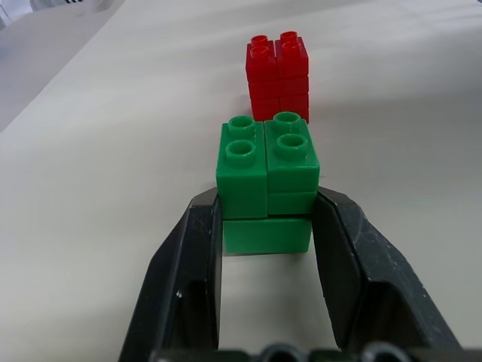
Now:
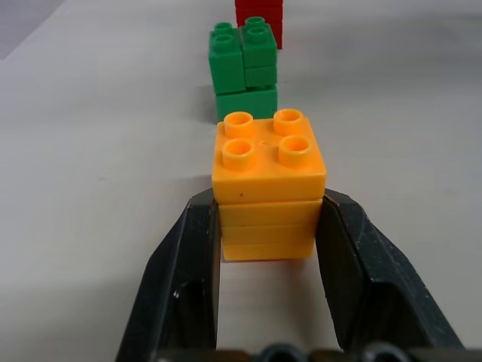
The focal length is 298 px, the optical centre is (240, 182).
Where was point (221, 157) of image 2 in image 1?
moved
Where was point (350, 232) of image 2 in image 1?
on the gripper
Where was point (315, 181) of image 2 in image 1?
moved
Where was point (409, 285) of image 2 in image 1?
on the gripper
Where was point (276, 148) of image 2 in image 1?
moved
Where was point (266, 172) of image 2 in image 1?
moved
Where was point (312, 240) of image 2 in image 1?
on the gripper
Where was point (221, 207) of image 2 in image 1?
moved
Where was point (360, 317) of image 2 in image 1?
on the gripper
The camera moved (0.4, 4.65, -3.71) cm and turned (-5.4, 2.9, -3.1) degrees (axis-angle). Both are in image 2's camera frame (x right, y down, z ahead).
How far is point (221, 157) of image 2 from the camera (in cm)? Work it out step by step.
Same point in image 1: it moved, so can't triangulate
Estimated depth ≈ 8.7 cm
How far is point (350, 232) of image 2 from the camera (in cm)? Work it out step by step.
Same point in image 1: it moves with the camera, so can't triangulate
Estimated depth ≈ 6.9 cm
